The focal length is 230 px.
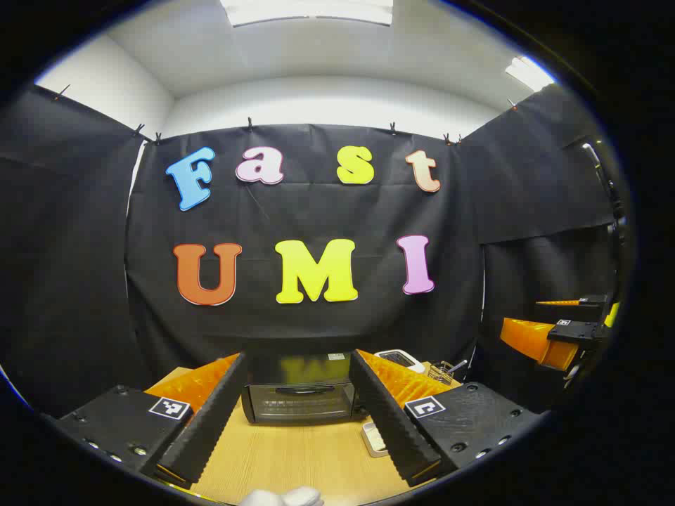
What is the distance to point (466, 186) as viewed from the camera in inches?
44.33

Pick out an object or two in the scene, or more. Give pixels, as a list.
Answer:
- pale tray (375,440)
- table (289,457)

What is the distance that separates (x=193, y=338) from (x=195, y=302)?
0.197 metres

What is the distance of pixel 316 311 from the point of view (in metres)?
0.927

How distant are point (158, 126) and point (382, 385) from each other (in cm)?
172.9

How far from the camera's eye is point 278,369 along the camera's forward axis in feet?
1.800

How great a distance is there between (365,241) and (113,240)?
1.192 metres

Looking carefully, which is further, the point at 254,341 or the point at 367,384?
the point at 254,341

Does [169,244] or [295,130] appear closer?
[169,244]

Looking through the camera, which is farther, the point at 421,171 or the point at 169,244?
the point at 421,171

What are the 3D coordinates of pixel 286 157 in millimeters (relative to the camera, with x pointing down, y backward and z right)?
(-537, -995, -234)

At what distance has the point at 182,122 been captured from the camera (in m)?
0.971

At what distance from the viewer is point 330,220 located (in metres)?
0.998

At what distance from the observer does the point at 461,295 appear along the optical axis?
1.054 m

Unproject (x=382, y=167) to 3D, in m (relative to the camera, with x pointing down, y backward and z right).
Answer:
(-0.503, -1.085, 0.251)

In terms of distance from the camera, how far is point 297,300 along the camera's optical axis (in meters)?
0.922

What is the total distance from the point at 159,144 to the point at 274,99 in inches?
31.49

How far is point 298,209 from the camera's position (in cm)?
97.4
